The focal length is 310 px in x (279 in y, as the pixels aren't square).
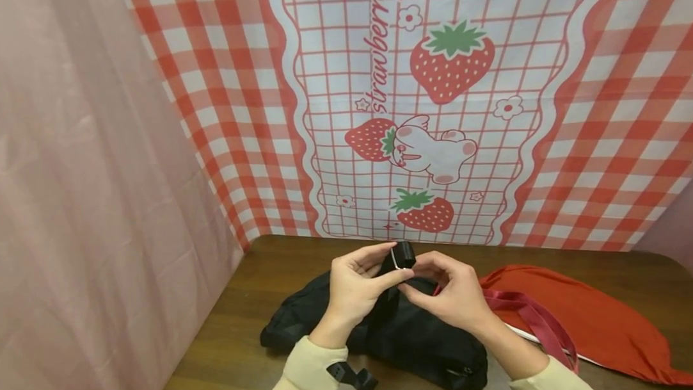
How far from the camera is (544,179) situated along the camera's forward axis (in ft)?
2.107

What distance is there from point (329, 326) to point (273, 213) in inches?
19.00

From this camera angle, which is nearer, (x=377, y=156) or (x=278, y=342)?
(x=278, y=342)

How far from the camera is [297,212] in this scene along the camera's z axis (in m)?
0.814

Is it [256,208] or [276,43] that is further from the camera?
[256,208]

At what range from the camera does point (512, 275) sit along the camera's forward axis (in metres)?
0.659

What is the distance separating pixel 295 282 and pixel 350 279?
1.226 feet

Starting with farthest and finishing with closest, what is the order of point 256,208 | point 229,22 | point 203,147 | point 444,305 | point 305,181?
point 256,208 → point 305,181 → point 203,147 → point 229,22 → point 444,305

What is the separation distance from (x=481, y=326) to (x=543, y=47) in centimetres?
45.3

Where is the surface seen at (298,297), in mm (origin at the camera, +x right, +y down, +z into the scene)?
(-109, 256, 692)

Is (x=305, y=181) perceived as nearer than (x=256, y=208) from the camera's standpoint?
Yes

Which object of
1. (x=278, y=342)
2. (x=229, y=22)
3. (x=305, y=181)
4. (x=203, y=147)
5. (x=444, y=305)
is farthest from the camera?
(x=305, y=181)

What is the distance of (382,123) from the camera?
59.9cm

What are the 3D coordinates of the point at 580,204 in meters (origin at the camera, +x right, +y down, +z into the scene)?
(0.493, 0.022, 0.677)

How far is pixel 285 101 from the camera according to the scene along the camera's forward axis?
595 millimetres

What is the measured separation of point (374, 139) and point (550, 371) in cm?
47.4

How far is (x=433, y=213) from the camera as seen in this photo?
0.739 meters

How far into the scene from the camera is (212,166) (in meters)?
0.682

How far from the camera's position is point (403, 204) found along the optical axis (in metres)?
0.734

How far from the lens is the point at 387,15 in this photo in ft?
1.527

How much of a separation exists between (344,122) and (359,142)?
0.055 m

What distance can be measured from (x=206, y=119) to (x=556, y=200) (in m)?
0.764

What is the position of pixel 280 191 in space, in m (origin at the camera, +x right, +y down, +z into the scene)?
(-0.165, -0.011, 0.771)
